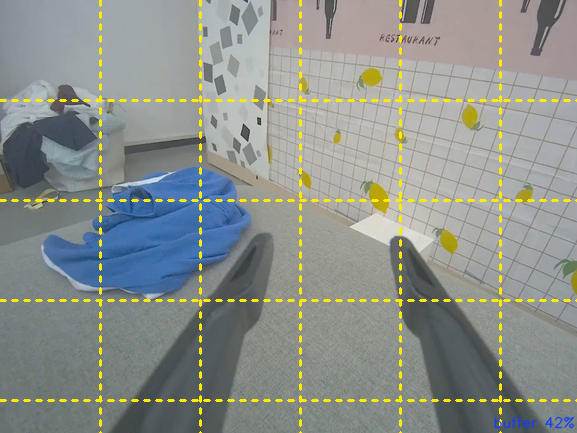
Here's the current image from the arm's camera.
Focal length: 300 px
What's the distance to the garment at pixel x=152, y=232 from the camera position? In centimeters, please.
Around 34.5 cm.

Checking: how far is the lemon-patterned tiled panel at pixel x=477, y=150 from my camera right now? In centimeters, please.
Around 70.4 cm.

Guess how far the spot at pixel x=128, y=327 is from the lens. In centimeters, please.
Around 28.5 cm.

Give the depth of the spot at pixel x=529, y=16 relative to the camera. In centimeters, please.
Around 55.4 cm.

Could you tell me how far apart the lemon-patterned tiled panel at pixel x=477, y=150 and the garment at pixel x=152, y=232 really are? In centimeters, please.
Around 74.6 cm.

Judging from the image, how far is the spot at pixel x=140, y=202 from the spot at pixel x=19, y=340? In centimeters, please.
Around 17.9 cm.

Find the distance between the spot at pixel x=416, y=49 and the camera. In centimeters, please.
Around 74.3 cm.

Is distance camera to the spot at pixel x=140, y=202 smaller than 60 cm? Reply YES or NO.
YES.

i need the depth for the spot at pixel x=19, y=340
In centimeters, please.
Around 27.7 cm.

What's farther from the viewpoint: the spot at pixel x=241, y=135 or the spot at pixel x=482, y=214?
The spot at pixel x=241, y=135.

